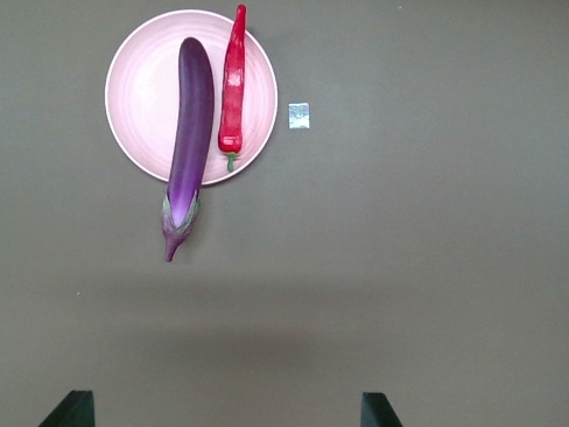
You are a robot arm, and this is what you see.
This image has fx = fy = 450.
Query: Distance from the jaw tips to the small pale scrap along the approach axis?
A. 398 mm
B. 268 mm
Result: A. 398 mm
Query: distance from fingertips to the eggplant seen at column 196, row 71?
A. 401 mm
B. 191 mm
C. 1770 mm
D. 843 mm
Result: A. 401 mm
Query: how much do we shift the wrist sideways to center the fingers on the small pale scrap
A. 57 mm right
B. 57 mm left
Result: A. 57 mm right
